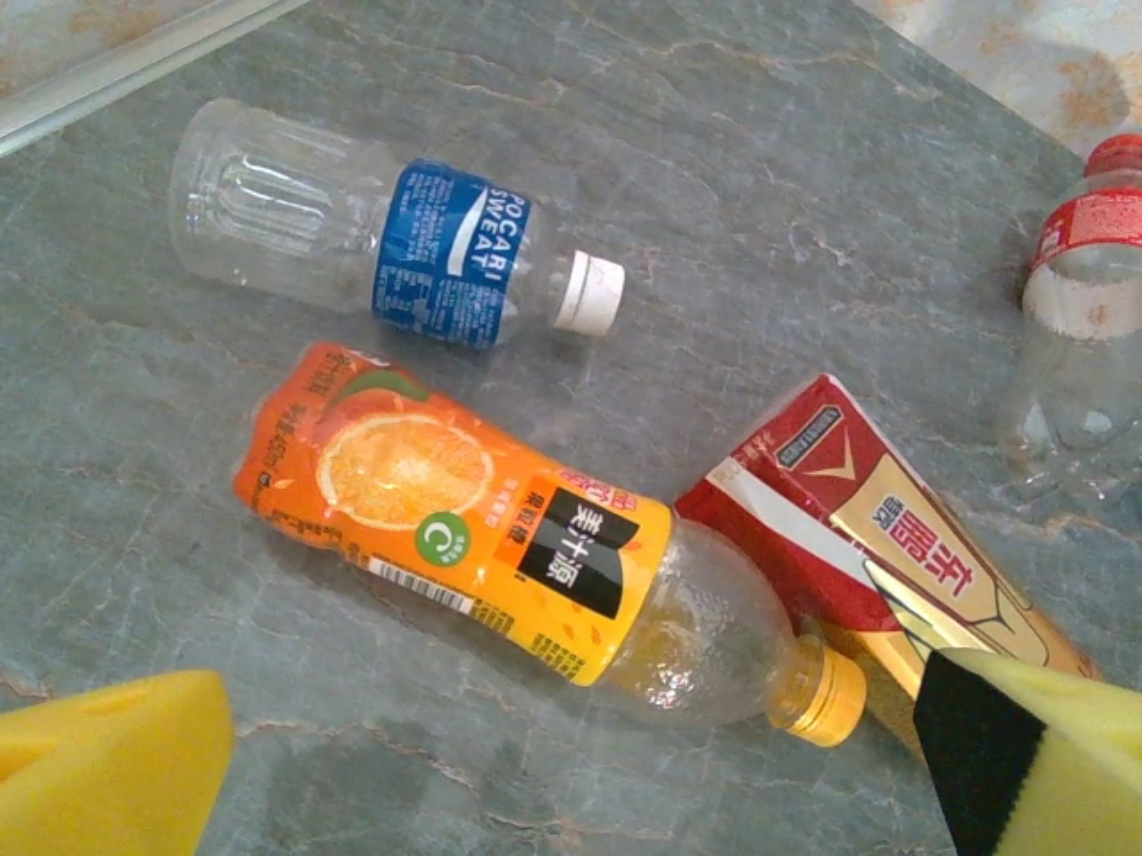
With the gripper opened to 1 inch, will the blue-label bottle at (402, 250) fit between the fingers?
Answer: no
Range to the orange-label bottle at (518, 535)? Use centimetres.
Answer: 20.2 centimetres
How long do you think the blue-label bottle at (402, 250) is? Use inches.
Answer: 6.3 inches
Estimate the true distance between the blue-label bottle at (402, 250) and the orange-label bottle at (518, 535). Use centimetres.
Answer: 10.8 centimetres
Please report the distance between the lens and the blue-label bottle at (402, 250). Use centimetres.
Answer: 24.0 centimetres
